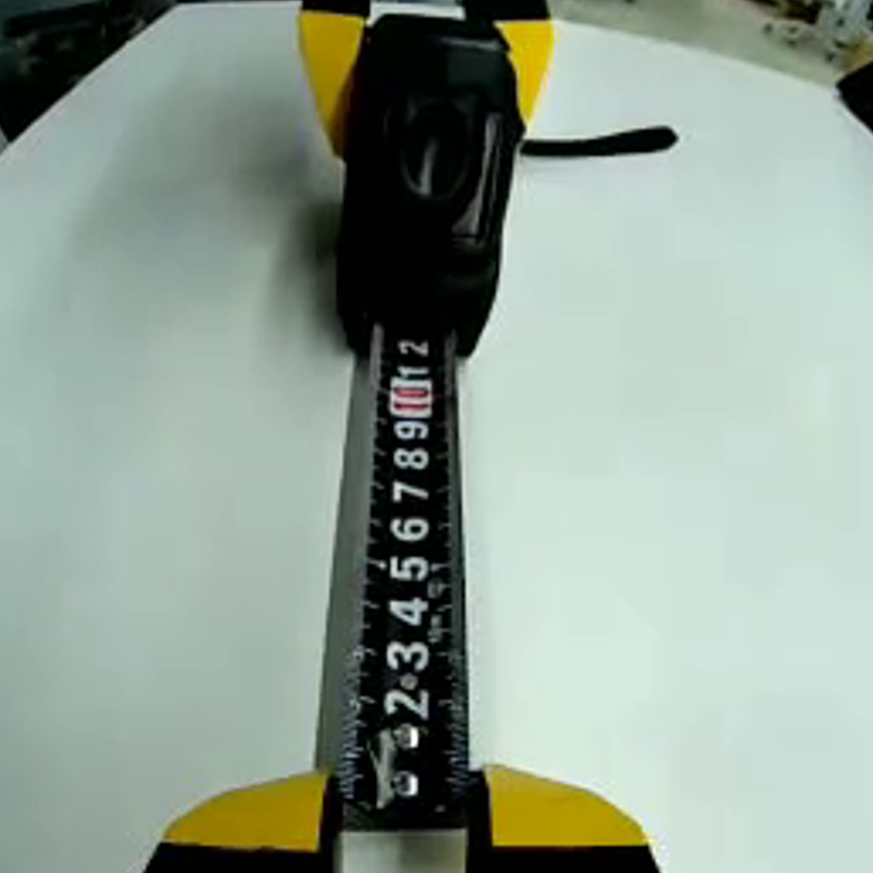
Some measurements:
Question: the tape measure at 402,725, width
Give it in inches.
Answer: Looks like 0.8in.

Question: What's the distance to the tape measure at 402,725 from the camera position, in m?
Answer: Close to 0.123m.

